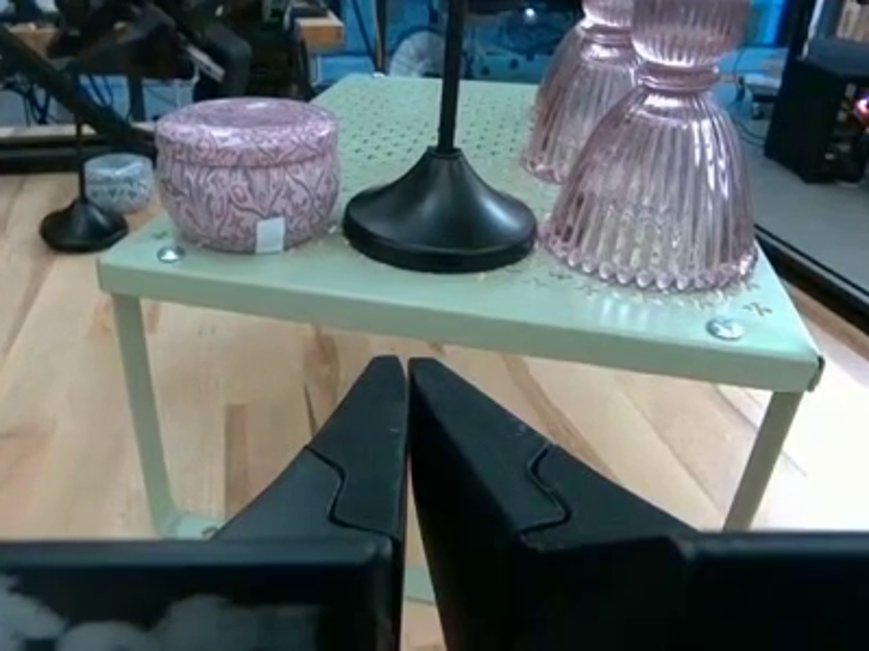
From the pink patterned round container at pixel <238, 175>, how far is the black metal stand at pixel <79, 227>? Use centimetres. 39.1 centimetres
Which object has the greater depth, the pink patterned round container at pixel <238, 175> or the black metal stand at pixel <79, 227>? the black metal stand
